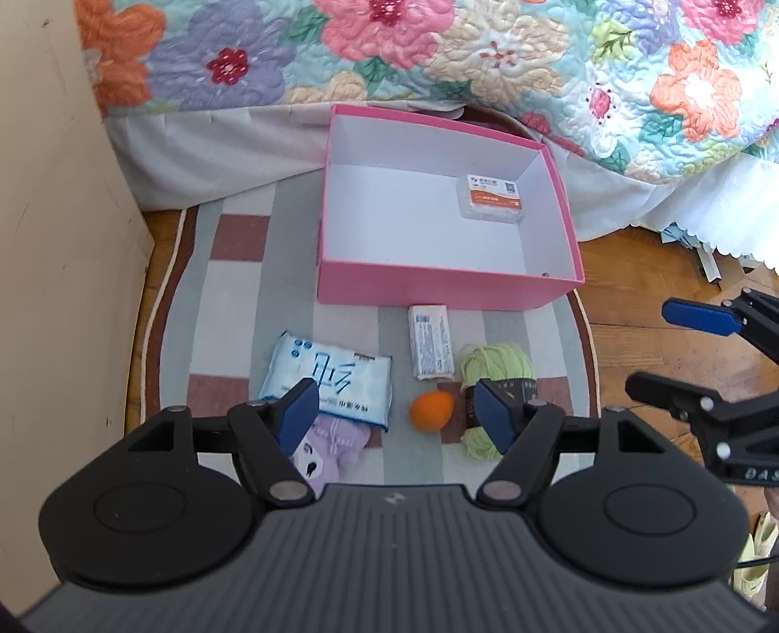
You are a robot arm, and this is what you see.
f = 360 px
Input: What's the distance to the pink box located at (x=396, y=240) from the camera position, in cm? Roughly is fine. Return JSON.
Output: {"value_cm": 45}
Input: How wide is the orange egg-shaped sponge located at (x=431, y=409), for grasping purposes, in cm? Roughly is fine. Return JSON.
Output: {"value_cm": 4}
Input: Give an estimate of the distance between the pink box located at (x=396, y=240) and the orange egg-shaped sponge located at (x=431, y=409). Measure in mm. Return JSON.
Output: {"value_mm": 212}
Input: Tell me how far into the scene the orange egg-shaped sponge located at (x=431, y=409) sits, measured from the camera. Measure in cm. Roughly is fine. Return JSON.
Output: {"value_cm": 34}
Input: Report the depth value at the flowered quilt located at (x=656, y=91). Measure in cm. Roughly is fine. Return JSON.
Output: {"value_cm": 31}
